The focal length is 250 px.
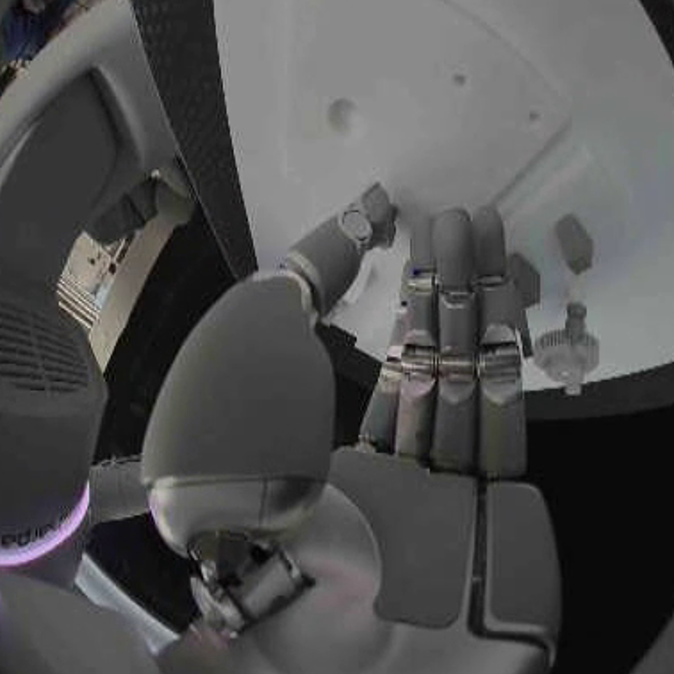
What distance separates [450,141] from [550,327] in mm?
150

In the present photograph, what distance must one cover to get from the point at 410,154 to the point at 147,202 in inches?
59.86

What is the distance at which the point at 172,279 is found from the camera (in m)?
1.328

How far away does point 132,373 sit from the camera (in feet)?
3.892

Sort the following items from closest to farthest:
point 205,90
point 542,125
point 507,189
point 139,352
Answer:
1. point 542,125
2. point 507,189
3. point 205,90
4. point 139,352

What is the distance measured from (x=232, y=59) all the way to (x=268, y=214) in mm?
113

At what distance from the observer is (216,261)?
140.4cm

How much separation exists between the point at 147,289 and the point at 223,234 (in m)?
1.448

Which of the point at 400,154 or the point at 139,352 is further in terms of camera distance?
the point at 139,352

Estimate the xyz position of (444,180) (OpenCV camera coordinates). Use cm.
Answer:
(5.1, -5.8, 9.7)

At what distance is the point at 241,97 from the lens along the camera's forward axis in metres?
0.103

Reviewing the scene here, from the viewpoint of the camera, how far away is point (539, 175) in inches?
2.77

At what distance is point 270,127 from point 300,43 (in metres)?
0.050

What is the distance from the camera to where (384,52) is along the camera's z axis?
0.208 feet

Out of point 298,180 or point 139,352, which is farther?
point 139,352

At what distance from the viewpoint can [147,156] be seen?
21.1 centimetres

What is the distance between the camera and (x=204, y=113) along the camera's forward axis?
13.2 cm

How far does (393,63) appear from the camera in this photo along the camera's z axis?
0.215 feet

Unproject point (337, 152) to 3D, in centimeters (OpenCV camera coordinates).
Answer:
(0.0, -7.8, 11.2)

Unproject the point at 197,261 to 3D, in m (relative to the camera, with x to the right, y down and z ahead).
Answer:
(-0.920, -0.381, 1.398)

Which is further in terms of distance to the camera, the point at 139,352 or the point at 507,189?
the point at 139,352

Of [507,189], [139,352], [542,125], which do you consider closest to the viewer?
[542,125]
